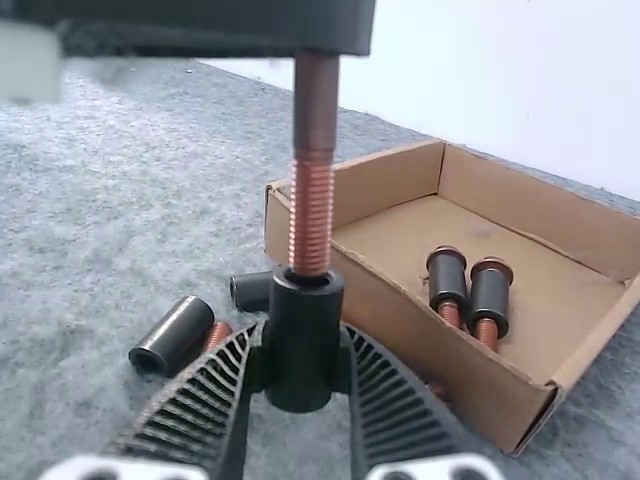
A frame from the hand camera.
- How far does the camera sit from the spot at pixel column 372, row 379? Tell me briefly.
- Close to 0.097m.
- With the spot at pixel column 148, row 442 as zero, what's the depth of the black sleeve @ column 301, row 341? Tell me briefly.
- by 0.023m
- is the spot at pixel column 153, row 297 nearer to camera compared to the spot at pixel column 595, row 100
- Yes.
- What's the distance from my viewpoint to the spot at pixel column 546, row 309? Tell me briefly.
- Looks like 0.232m.
- Please report the distance between the lens and the copper bolt @ column 312, row 180. Answer in a sentence.
- The camera is 0.101m from the copper bolt @ column 312, row 180.
- For this image, determine the depth of the spot at pixel column 430, row 47. Tell me briefly.
- Roughly 0.420m.
- Quick check: how far is the copper bolt @ column 312, row 180 from the spot at pixel column 153, row 297? Tell me briefly.
- Roughly 0.133m.
